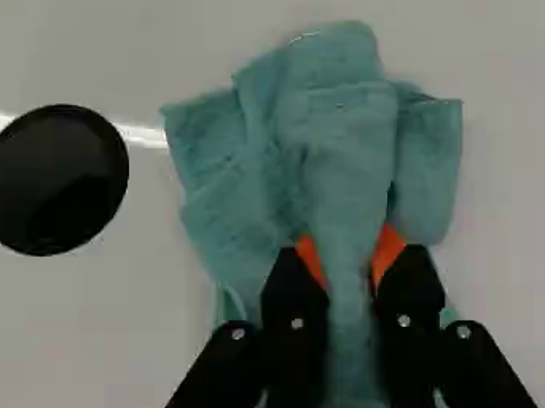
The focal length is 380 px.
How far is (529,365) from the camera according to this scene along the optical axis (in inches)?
7.49

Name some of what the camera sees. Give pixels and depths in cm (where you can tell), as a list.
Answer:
- round black grommet [53,180]: 25.3 cm
- green towel [337,139]

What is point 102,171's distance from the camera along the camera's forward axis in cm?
24.8

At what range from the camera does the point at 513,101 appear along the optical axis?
0.206m

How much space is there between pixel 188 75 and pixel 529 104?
21.3 cm

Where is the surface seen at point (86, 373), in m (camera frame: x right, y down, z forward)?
(-0.098, 0.090, 0.236)

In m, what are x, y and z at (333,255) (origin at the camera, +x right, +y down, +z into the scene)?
(0.022, 0.018, 0.134)

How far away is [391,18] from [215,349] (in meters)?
0.213

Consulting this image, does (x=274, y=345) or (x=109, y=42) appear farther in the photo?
(x=109, y=42)

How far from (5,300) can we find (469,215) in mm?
268

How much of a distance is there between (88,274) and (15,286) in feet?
0.139

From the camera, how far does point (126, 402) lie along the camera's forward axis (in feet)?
0.754

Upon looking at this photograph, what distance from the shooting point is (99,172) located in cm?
24.8

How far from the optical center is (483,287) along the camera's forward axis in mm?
199

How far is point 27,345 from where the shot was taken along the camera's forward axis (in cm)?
24.5

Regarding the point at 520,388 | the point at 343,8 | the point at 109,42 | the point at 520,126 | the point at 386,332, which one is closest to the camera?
the point at 520,388

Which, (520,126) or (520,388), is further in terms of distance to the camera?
(520,126)

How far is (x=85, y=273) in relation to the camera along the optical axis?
243 mm
